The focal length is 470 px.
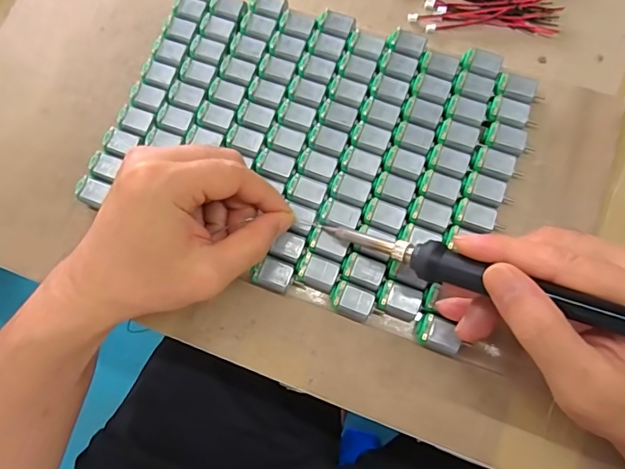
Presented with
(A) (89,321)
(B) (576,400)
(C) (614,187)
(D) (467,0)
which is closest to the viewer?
(B) (576,400)

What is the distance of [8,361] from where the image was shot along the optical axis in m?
0.26

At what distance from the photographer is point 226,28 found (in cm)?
35.0

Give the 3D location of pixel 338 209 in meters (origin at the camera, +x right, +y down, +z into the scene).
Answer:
(0.017, -0.016, 0.308)

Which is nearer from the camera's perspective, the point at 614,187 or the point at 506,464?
the point at 506,464

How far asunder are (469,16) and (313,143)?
0.502 ft

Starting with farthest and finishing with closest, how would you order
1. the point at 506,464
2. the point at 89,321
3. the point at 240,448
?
the point at 240,448 > the point at 506,464 > the point at 89,321

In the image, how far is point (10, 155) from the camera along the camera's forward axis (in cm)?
34.9

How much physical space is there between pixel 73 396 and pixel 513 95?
1.135 feet

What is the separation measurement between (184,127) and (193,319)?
0.434 feet

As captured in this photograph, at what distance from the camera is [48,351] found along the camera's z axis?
0.26 metres

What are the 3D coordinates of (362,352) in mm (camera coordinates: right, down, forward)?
(32, 74, 300)

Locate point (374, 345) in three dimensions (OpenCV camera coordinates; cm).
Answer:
(3.9, 7.0, 30.0)

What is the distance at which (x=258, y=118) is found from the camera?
33.1 cm

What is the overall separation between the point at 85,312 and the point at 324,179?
0.16m

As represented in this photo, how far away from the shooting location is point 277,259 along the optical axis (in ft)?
1.00

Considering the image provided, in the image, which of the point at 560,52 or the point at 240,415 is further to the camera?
the point at 240,415

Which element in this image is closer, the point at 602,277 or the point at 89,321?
the point at 602,277

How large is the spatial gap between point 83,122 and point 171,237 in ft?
0.56

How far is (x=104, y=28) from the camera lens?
0.37 m

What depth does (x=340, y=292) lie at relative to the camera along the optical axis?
0.29 metres

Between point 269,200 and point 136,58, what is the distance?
179 millimetres

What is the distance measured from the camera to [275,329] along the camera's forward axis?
0.31 m
